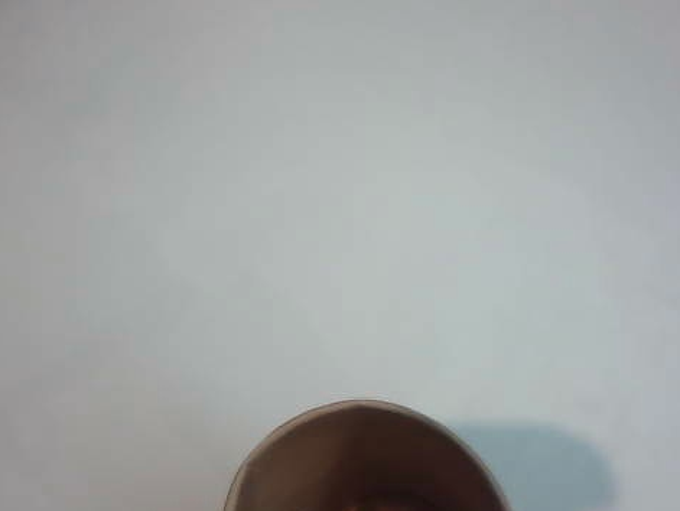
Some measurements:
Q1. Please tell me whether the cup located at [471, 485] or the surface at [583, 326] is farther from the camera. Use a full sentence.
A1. Measured from the camera, the farther of the cup located at [471, 485] and the surface at [583, 326] is the surface at [583, 326].

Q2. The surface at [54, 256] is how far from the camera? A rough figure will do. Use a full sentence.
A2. Relative to the camera, the surface at [54, 256] sits at a depth of 337mm.

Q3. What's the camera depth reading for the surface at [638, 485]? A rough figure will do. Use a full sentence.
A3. The surface at [638, 485] has a depth from the camera of 245mm.

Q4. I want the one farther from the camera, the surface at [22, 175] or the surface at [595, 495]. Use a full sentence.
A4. Seen from the camera, of the surface at [22, 175] and the surface at [595, 495] the further one is the surface at [22, 175].

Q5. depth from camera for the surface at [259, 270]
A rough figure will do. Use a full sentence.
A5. Measured from the camera, the surface at [259, 270] is 313mm away.

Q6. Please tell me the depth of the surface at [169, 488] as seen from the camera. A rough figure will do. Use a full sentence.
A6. The distance from the camera to the surface at [169, 488] is 271mm.

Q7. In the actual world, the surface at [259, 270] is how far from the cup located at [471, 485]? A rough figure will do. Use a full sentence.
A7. Measured in 3D, the distance from the surface at [259, 270] to the cup located at [471, 485] is 164mm.

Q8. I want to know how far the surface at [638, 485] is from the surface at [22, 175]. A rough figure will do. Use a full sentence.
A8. The actual distance between the surface at [638, 485] and the surface at [22, 175] is close to 340mm.

